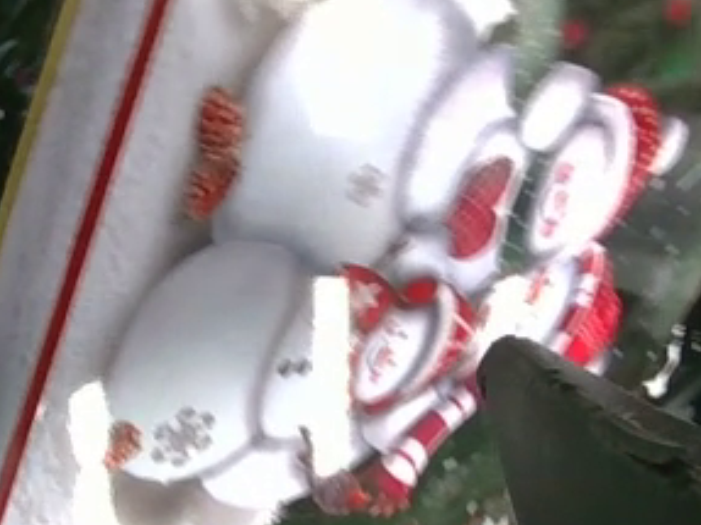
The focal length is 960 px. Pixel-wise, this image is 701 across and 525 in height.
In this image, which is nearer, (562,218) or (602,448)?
(602,448)

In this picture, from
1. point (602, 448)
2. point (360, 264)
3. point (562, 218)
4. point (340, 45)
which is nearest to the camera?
point (602, 448)

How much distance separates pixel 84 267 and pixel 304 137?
3.7 centimetres

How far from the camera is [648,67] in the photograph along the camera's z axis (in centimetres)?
18.0

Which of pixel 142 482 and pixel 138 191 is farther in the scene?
pixel 142 482

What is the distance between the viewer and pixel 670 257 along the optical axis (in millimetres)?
219

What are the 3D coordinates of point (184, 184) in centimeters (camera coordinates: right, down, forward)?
(-2.3, -1.1, 12.9)

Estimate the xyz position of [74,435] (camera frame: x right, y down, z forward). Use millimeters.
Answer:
(-40, 25, 136)

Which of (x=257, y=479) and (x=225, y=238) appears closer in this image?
(x=225, y=238)

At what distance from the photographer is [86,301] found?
12.7 centimetres

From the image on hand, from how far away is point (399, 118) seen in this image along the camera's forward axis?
0.491ft

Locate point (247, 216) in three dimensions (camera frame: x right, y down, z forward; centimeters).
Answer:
(-1.5, -0.7, 13.8)

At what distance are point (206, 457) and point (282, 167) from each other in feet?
0.169

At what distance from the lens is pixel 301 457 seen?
0.172 m

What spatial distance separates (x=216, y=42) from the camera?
12.2cm

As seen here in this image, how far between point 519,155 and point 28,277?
0.290 ft

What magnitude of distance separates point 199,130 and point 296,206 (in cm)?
2.3

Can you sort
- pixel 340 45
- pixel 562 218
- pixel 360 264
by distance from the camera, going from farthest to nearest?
pixel 562 218
pixel 360 264
pixel 340 45

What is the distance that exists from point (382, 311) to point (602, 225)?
2.14 inches

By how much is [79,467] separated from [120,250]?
36 mm

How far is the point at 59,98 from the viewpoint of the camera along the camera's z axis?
120mm

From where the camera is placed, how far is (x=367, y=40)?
0.138m

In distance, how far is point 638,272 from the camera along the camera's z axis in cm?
21.3
